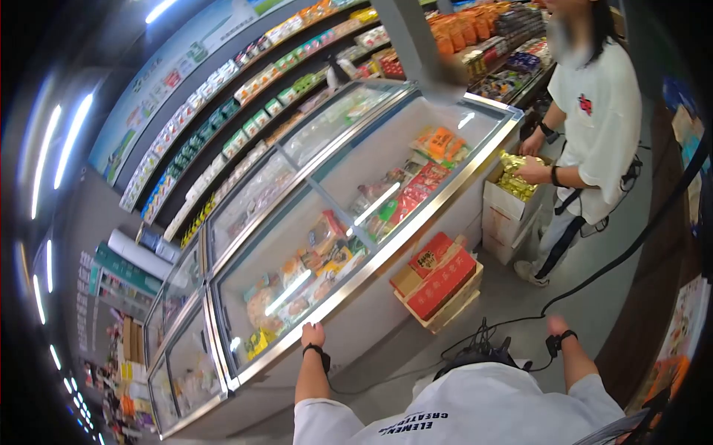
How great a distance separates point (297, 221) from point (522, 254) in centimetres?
156.7

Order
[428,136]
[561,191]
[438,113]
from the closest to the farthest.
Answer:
[561,191], [438,113], [428,136]

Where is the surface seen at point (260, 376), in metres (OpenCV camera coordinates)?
(-0.513, 0.707, 0.813)

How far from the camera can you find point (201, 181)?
2694 mm

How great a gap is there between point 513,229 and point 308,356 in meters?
1.02

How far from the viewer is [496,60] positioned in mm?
1212

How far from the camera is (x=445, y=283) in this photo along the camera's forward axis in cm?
76.2

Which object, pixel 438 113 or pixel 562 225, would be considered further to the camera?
pixel 438 113

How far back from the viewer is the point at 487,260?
1.31 meters

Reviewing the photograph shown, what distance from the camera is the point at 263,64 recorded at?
2.22 metres

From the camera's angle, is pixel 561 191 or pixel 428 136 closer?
pixel 561 191

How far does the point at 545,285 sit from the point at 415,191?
1033mm

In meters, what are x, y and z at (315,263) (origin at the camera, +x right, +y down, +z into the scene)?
(-0.322, 0.216, 1.331)

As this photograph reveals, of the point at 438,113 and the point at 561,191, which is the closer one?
the point at 561,191

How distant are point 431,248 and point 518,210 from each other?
41.6 centimetres

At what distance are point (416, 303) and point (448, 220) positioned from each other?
37.7cm

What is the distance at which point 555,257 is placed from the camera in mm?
780

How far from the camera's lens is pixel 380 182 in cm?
137.2

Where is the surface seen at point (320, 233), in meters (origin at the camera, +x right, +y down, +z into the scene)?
(-0.285, 0.039, 1.315)

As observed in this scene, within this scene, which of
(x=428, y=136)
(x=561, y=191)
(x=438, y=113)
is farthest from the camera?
(x=428, y=136)

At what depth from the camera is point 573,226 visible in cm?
58.1

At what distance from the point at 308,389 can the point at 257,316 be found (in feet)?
2.91

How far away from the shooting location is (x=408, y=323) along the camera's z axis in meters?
1.27
